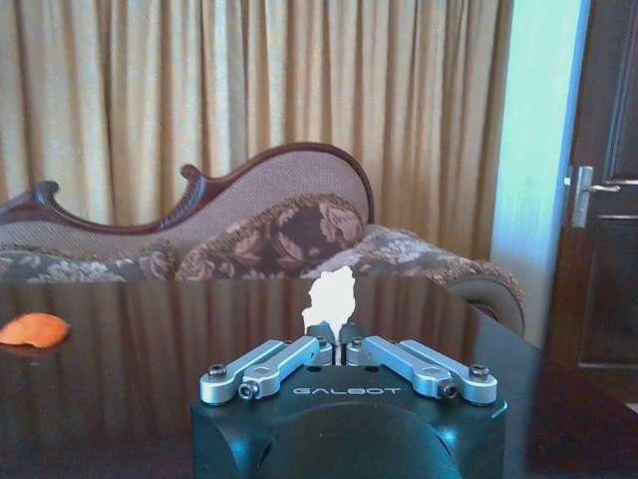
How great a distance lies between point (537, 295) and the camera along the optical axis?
68.31 inches

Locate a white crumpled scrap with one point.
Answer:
(333, 295)

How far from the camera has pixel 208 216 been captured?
65.73 inches

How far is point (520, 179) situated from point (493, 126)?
0.711 meters

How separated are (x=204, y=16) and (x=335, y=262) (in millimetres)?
1594

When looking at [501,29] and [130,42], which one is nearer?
[130,42]

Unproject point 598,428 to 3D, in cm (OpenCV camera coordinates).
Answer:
(19.1, 12.6, 26.1)

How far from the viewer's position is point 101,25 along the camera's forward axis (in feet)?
6.393

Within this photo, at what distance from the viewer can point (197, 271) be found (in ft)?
4.661

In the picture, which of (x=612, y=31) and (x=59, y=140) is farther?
(x=59, y=140)

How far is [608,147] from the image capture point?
1.493 meters

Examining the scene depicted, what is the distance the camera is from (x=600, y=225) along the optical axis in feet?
5.059

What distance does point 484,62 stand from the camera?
2.333m

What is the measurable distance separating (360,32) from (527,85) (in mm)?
955

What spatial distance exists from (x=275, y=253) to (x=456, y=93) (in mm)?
1652

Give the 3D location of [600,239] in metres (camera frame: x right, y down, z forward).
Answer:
(1.147, -0.009, 1.553)

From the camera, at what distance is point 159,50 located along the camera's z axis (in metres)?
2.025
